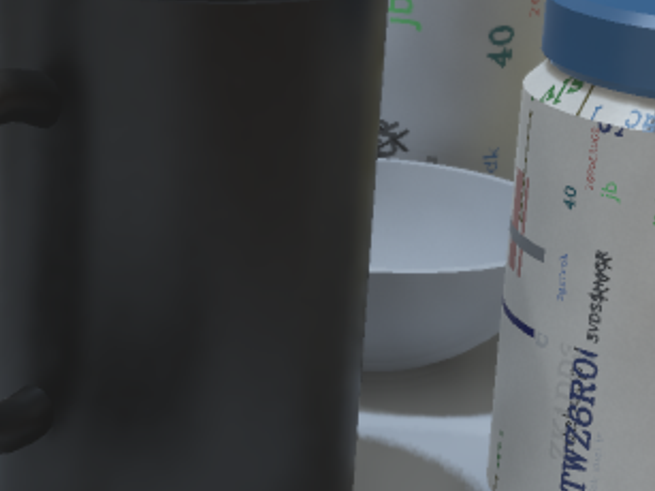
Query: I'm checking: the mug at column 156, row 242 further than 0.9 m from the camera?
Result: No.
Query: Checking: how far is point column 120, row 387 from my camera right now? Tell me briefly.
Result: Estimated at 0.412 m.
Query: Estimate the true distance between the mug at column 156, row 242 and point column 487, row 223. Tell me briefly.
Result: Straight line: 0.187 m.
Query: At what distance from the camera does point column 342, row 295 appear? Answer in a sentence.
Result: Point column 342, row 295 sits about 0.425 m away.
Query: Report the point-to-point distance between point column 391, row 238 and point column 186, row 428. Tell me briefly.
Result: Roughly 0.181 m.
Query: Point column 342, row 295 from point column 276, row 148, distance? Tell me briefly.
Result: Around 0.038 m.
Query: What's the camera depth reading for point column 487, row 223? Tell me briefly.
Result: Depth: 0.575 m.
